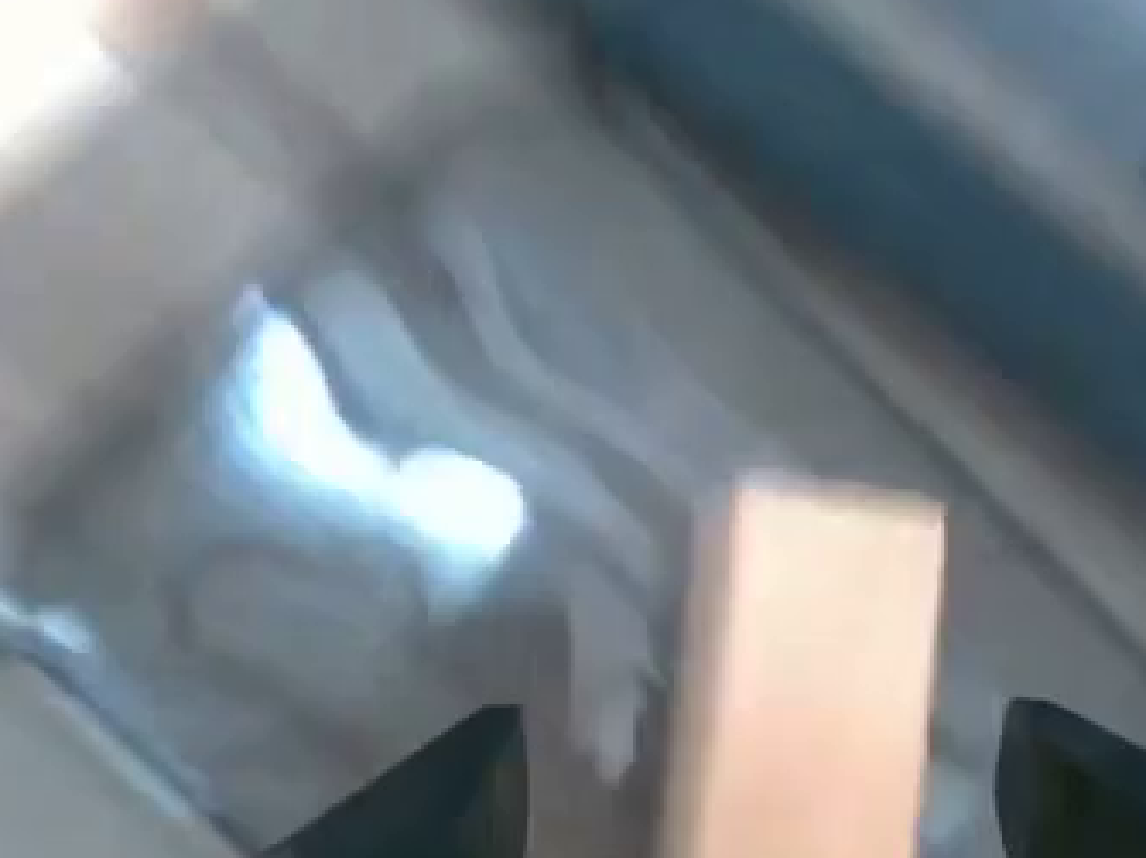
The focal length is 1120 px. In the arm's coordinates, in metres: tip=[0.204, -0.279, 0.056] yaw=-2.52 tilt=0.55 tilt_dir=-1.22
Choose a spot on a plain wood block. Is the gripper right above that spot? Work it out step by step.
Plain wood block: pixel (802, 726)
Spot straight below the gripper: (717, 757)
Error right in the image ≈ 0.011 m
Error up in the image ≈ 0.003 m
Image right, in the arm's axes = (cos(yaw), sin(yaw)) = (cos(-2.52), sin(-2.52)) = (-0.813, -0.582)
Image up, in the arm's axes = (-sin(yaw), cos(yaw)) = (0.582, -0.813)
Move = error right × image right + error up × image up = 0.011 × (-0.813, -0.582) + 0.003 × (0.582, -0.813) = (-0.007, -0.009) m
Goal = tip + move = (0.204, -0.279) + (-0.007, -0.009) = (0.197, -0.288) m
Distance to move = √((-0.007)² + (-0.009)²) = 0.011 m
Lined up (within 0.02 m)? 0.011 < 0.02, so yes
